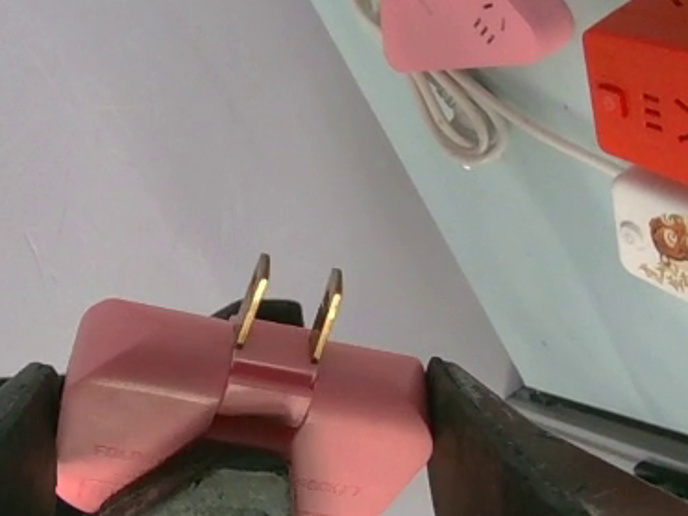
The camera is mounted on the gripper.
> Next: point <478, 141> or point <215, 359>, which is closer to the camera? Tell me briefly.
Point <215, 359> is nearer the lens.
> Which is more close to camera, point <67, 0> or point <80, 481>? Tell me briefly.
Point <80, 481>, by the look of it.
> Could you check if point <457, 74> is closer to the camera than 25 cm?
no
